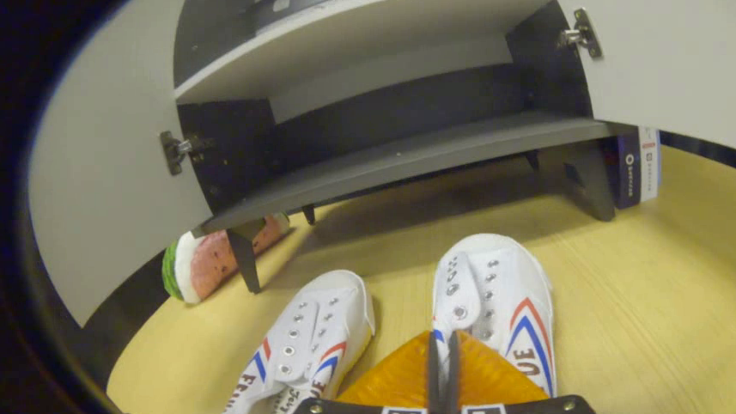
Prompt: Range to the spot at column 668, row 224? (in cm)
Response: 16.1 centimetres

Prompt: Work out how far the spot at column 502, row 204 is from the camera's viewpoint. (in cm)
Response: 35.6 centimetres

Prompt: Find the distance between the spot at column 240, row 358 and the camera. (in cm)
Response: 24.0 centimetres

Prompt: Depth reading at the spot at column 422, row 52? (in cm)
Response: 44.3 centimetres

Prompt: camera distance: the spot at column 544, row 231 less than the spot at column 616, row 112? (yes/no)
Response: No

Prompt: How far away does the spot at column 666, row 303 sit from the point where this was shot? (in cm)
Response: 9.9 centimetres

